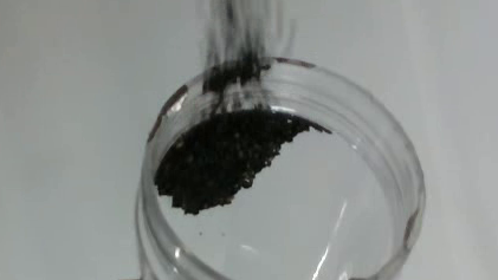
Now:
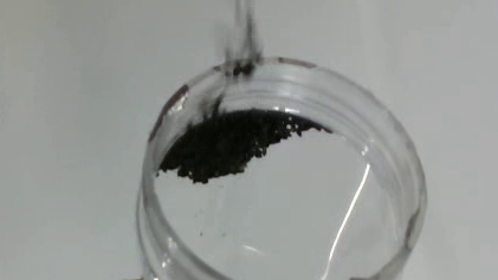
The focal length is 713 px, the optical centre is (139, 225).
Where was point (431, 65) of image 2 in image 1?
[485, 107]
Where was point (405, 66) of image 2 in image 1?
[458, 109]
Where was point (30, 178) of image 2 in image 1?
[90, 230]
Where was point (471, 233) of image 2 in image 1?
out of view
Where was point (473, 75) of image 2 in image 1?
out of view
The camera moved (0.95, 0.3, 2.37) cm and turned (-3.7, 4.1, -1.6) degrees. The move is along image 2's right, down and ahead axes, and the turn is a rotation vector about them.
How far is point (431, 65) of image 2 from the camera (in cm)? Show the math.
Same point in image 1: (485, 107)
Lens distortion: small
Without the rotation = (485, 107) rotated by (3.7, -4.1, 1.6) degrees = (431, 73)
Parallax in y = 73 - 65 = 8 px, too small to triangulate
Estimated depth: about 97.7 cm
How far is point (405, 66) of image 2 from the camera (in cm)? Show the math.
Same point in image 1: (458, 109)
Lens distortion: small
Without the rotation = (458, 109) rotated by (3.7, -4.1, 1.6) degrees = (406, 73)
Parallax in y = 73 - 66 = 7 px, too small to triangulate
Estimated depth: about 97.8 cm
